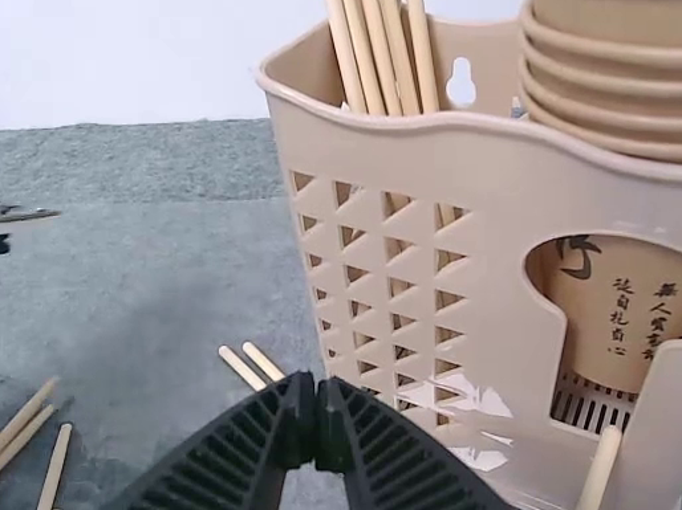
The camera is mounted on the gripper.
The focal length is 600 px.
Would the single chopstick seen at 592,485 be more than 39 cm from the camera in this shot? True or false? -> false
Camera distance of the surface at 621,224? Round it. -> 13 cm
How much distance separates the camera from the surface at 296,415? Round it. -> 12 cm
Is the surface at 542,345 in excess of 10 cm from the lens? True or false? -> true
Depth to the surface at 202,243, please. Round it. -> 38 cm
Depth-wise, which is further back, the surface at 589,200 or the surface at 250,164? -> the surface at 250,164
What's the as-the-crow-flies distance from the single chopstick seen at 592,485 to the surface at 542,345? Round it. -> 4 cm
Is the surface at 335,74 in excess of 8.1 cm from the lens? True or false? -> true
